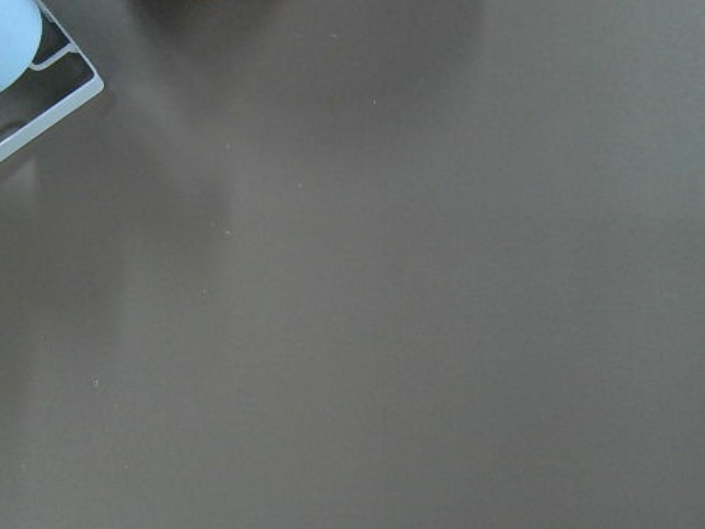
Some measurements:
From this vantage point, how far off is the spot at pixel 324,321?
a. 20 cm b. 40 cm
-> b
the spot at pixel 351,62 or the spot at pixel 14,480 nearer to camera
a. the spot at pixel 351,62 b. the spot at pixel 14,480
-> b
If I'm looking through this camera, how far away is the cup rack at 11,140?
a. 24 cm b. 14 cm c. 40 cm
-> c
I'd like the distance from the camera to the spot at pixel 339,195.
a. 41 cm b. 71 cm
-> a
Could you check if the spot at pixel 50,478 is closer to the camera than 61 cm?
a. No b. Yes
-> b
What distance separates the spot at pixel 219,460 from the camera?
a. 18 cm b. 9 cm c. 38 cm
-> c
